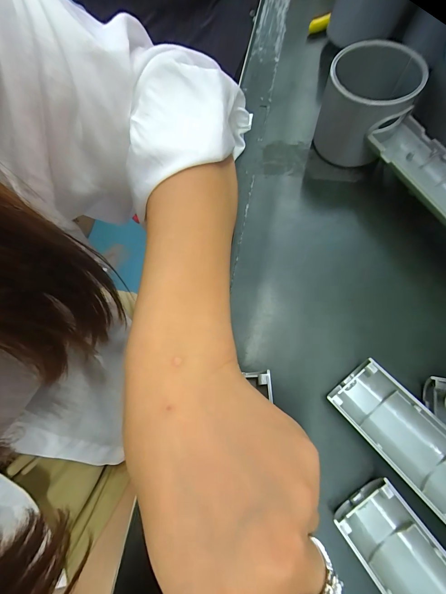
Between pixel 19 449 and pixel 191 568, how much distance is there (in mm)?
245

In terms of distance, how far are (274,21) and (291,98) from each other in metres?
0.106

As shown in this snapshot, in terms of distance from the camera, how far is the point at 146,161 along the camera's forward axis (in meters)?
0.151

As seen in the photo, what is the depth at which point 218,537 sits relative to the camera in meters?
0.080

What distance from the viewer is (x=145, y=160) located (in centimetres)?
15.1

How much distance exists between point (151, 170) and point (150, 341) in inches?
3.85

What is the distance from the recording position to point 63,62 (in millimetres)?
130

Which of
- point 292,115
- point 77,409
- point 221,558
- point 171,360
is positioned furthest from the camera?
point 77,409

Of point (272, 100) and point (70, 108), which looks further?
point (272, 100)

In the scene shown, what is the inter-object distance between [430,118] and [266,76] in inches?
5.54

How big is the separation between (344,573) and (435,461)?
0.072m

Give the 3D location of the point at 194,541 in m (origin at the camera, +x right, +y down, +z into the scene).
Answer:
(-0.009, 0.073, 0.081)

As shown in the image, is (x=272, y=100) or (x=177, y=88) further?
(x=272, y=100)

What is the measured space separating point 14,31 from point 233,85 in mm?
118

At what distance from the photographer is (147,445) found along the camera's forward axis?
9.7 cm

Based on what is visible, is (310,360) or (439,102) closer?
(439,102)

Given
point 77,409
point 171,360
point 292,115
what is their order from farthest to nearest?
point 77,409 > point 292,115 > point 171,360

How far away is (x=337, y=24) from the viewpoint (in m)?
0.246

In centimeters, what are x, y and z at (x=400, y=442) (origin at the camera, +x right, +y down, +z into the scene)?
(9.2, 7.6, 14.0)

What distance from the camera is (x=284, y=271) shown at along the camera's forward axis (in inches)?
9.01

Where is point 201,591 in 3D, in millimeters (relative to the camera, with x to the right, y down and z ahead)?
(-6, 82, 75)

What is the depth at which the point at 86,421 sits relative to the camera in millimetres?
268

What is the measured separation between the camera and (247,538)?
0.262ft
